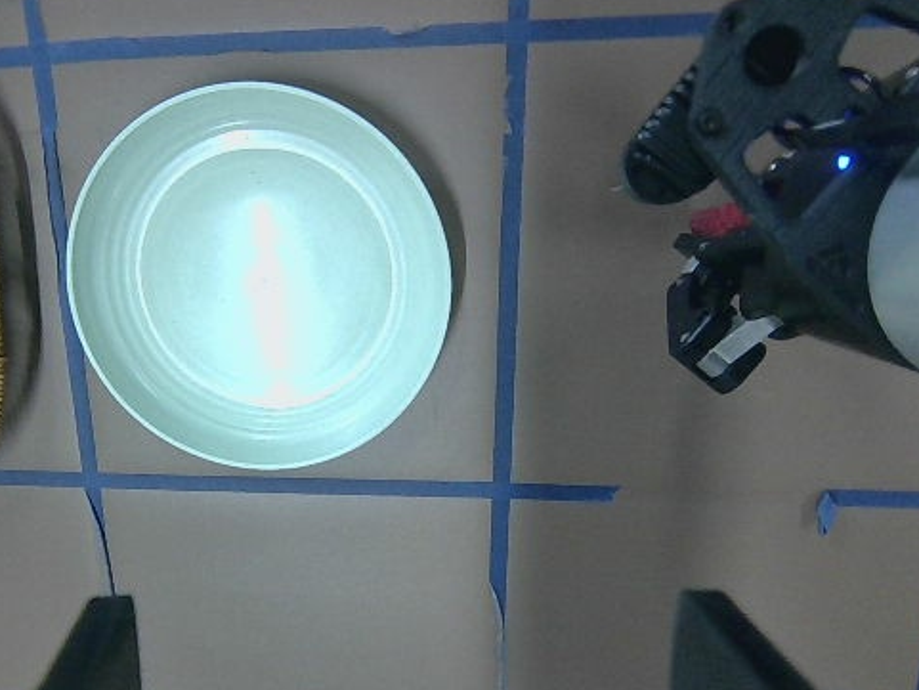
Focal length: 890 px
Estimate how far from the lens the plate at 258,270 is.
about 468 mm

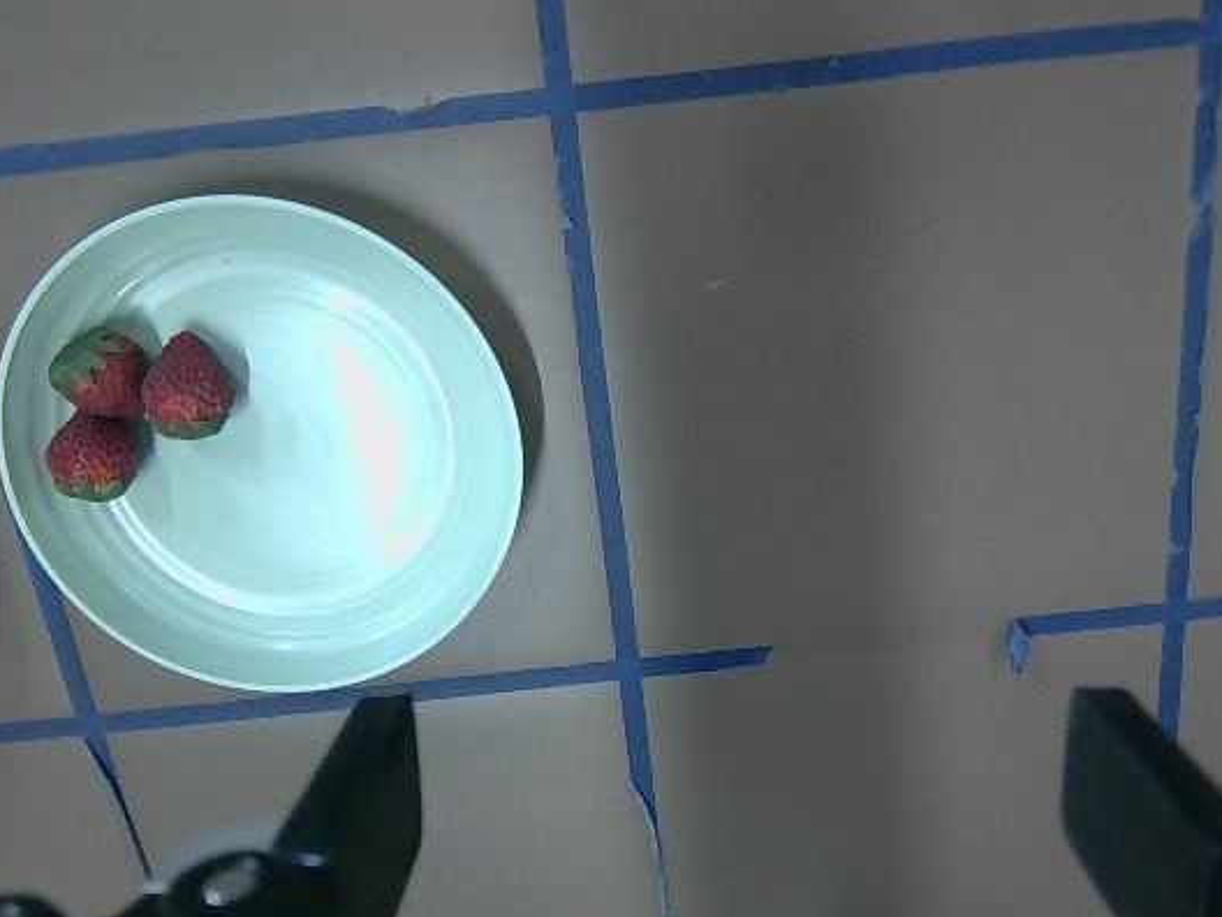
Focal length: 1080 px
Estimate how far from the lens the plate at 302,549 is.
about 445 mm

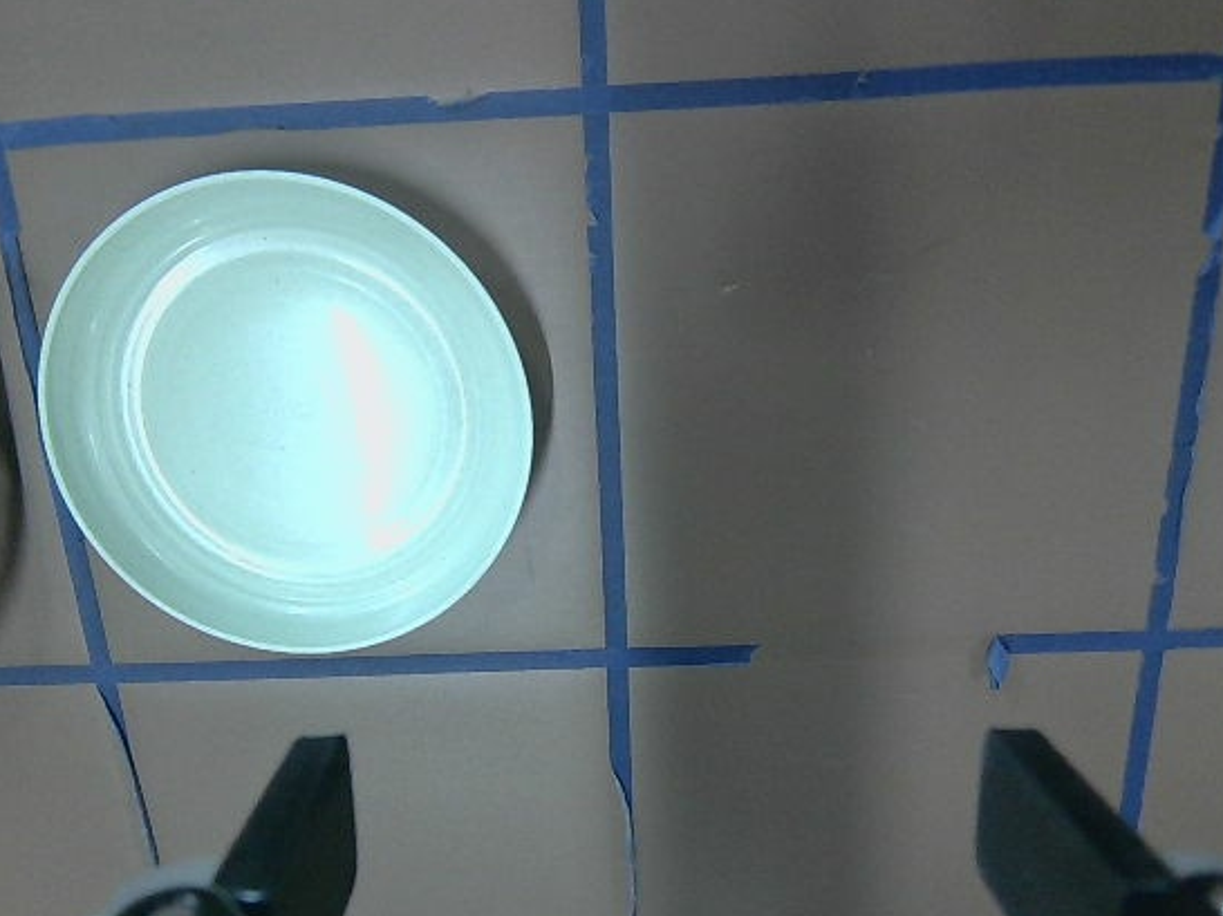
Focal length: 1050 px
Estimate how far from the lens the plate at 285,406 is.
about 436 mm

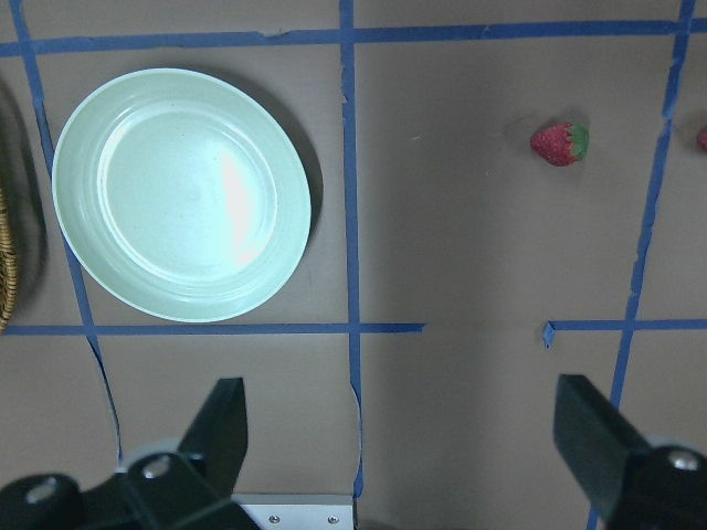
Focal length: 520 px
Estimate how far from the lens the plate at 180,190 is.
about 411 mm

